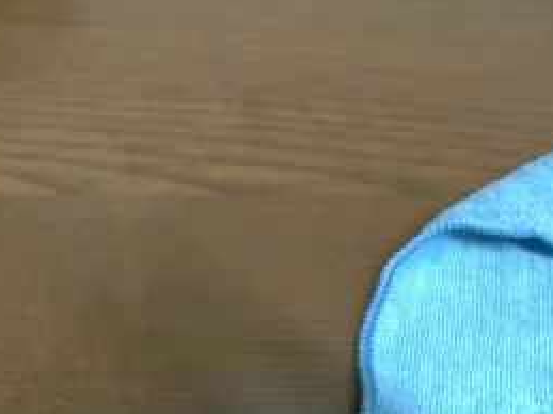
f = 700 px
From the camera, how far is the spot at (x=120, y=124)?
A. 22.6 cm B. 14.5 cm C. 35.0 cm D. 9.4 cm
C
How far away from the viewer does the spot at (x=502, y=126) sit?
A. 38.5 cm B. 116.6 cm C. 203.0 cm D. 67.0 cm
A
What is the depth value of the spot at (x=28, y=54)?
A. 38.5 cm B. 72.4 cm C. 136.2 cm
A
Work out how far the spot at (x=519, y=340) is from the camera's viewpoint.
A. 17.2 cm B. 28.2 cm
B
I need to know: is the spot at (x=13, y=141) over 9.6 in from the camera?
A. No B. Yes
B
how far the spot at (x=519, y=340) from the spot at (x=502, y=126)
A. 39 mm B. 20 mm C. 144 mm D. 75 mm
C
